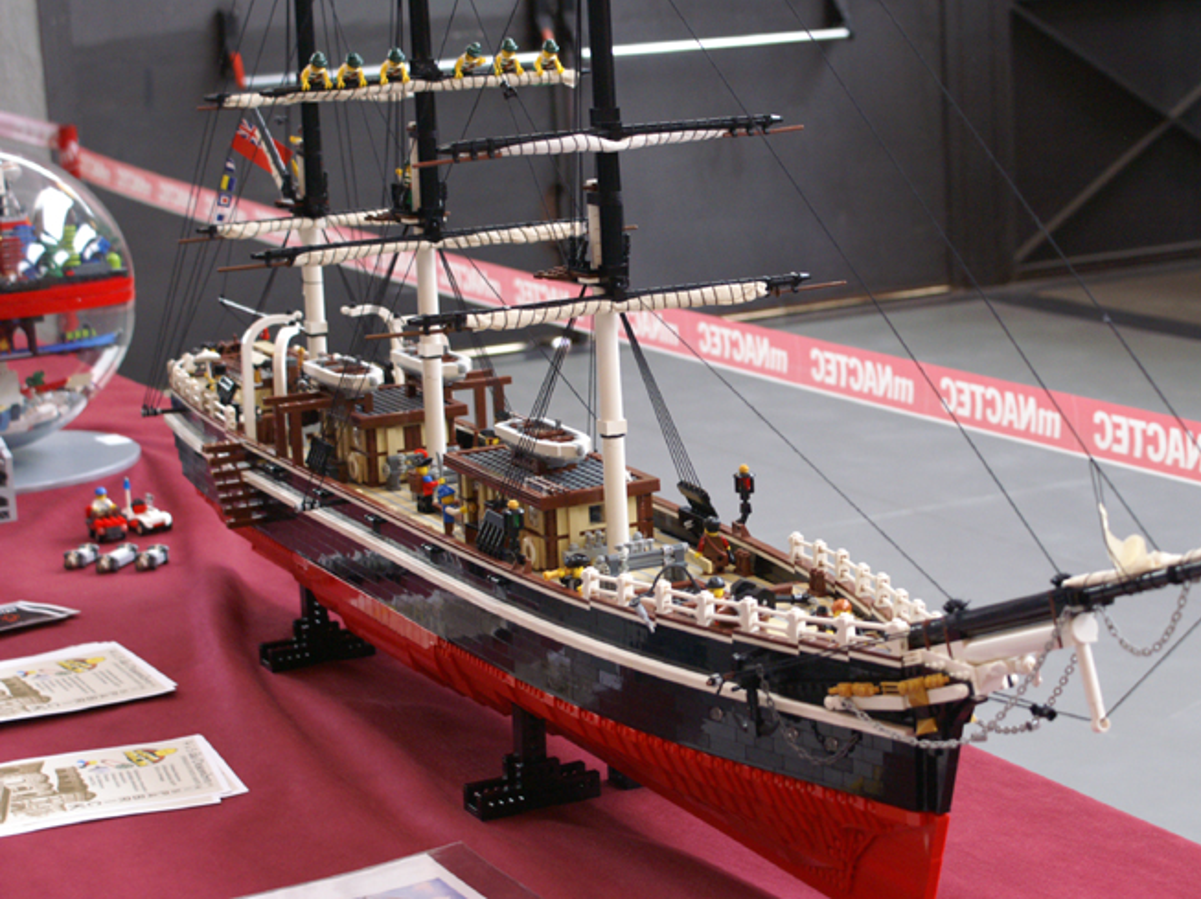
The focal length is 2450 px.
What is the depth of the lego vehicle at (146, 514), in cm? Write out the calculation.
Opposite edges: (125, 515), (171, 515)
Physical span ≈ 5.1 cm
Span in pixels = 171 − 125 = 46 px
Distance = focal length × physical span / span in pixels = 2450 × 5.1 / 46 = 271.6 cm
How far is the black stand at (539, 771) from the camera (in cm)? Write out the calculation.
Opposite edges: (463, 802), (599, 776)
Physical span ≈ 10.2 cm
Span in pixels = √((599 − 463)² + (802 − 776)²) = 138 px
Distance = focal length × physical span / span in pixels = 2450 × 10.2 / 138 = 181.1 cm
